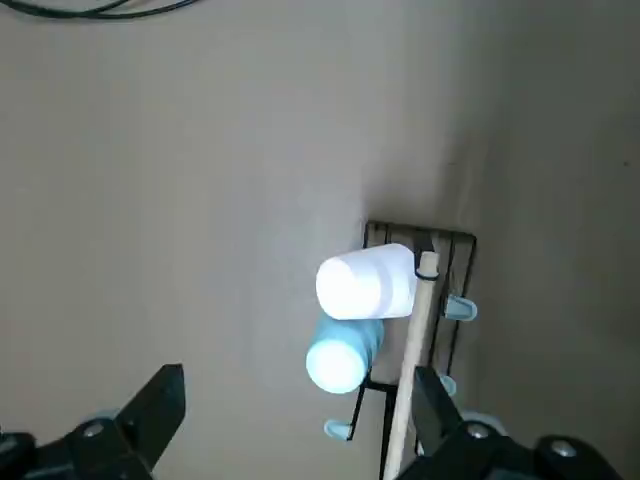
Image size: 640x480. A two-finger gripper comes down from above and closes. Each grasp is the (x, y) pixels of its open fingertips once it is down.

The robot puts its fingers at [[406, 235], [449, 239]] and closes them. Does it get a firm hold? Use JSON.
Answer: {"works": false, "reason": "off_balance"}

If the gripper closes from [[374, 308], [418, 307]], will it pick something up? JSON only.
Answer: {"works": false, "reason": "finger_hits_object"}

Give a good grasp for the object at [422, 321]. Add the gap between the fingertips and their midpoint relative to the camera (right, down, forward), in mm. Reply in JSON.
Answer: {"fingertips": [[398, 293], [439, 298]], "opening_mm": 36, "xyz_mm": [87, 45, 347]}

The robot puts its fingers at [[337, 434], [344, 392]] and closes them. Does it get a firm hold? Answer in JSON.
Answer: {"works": true}

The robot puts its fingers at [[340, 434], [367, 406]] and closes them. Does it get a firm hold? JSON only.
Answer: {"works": true}

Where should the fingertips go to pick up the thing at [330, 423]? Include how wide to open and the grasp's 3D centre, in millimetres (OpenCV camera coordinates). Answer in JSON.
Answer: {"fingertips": [[323, 406], [362, 421]], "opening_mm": 46, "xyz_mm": [23, 183, 419]}

